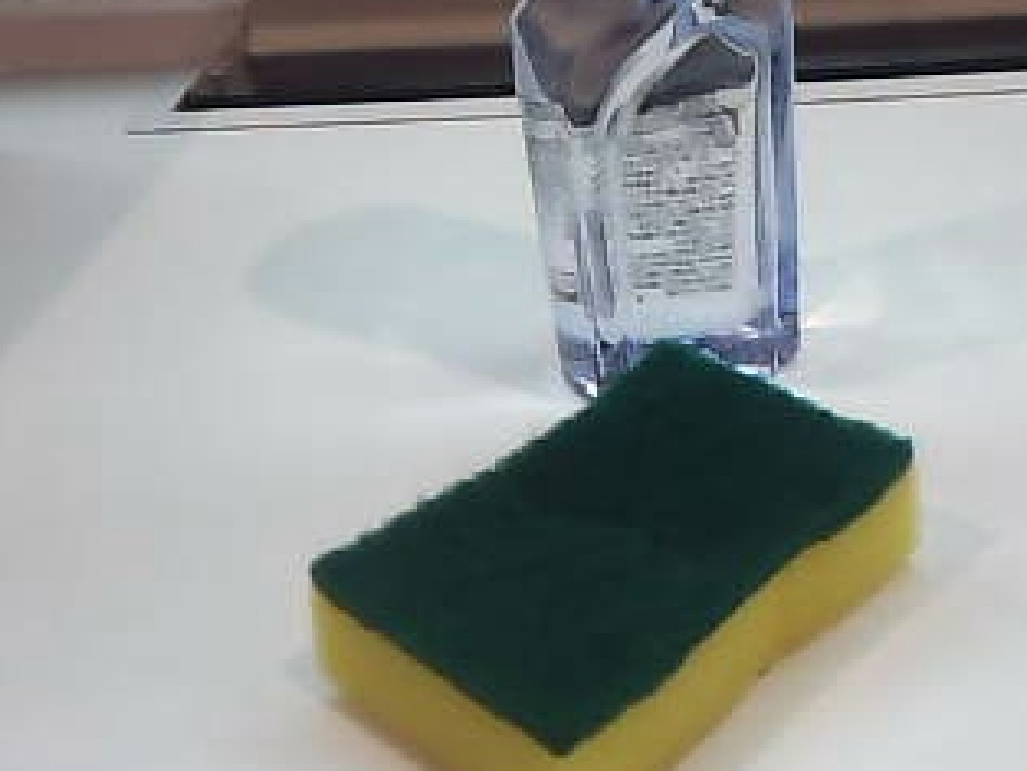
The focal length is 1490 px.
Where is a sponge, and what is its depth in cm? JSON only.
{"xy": [559, 618], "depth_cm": 26.7}
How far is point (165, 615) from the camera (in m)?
0.317
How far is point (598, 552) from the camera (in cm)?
28.2
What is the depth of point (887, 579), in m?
0.306
